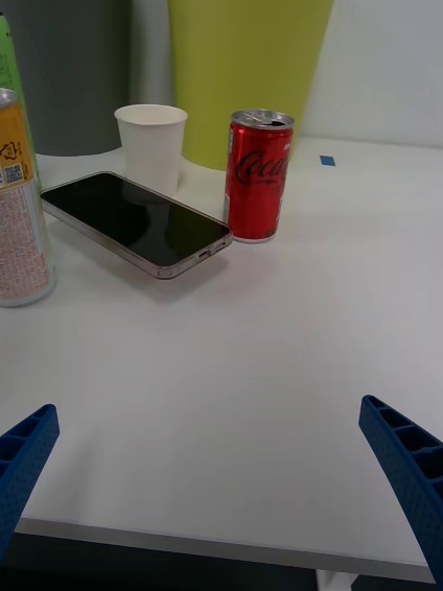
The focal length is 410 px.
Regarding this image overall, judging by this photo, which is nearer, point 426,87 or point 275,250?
point 275,250

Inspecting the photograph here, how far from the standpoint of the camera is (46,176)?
0.467 m

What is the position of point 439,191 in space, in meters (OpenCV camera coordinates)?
(0.270, -0.129, 0.512)

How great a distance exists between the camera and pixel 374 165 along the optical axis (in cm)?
57.2

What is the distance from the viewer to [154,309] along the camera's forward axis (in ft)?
0.963

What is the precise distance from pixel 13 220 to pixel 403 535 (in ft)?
0.868

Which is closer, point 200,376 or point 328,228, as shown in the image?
point 200,376

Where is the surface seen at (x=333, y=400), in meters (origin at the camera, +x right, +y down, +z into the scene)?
(0.066, 0.062, 0.242)

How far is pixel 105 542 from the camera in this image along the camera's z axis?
0.591 ft

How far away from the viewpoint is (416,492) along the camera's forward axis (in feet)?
0.340

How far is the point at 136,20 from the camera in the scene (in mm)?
553

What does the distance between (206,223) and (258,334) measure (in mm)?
99

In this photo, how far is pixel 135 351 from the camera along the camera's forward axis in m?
0.259

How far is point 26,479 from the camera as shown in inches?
4.48

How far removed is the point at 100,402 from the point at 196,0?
40.0 centimetres

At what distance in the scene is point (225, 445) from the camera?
0.213 metres

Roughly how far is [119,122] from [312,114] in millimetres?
363

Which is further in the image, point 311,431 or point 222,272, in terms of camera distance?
point 222,272

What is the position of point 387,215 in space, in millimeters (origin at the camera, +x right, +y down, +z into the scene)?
(179, -87, 447)

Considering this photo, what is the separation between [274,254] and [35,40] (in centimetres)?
35.1

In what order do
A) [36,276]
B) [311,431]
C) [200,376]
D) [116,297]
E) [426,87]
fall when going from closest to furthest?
[311,431], [200,376], [36,276], [116,297], [426,87]

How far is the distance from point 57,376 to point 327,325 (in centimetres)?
18.3

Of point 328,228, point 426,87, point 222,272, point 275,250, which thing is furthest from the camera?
point 426,87
